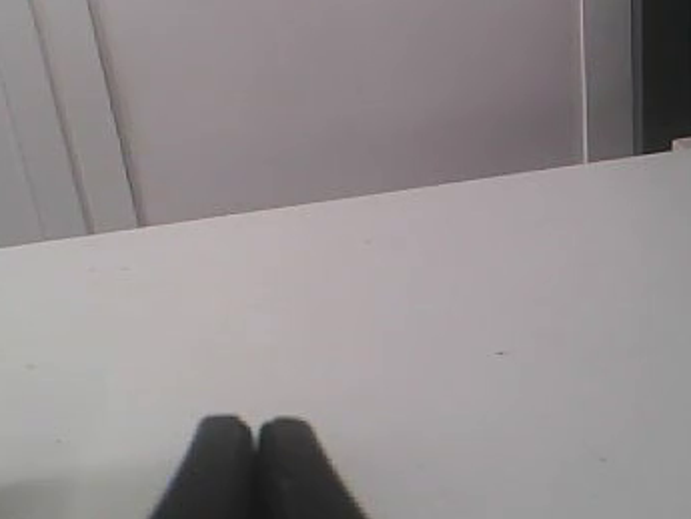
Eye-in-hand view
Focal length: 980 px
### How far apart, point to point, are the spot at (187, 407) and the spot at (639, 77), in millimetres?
approx 839 millimetres

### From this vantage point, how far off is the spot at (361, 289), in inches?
Maybe 26 inches.

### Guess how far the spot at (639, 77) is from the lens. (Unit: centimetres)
It's about 120 centimetres away.

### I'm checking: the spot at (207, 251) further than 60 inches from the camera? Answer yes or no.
No.

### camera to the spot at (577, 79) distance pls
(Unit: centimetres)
It's about 120 centimetres away.

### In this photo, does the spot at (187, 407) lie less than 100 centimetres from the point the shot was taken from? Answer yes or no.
Yes.

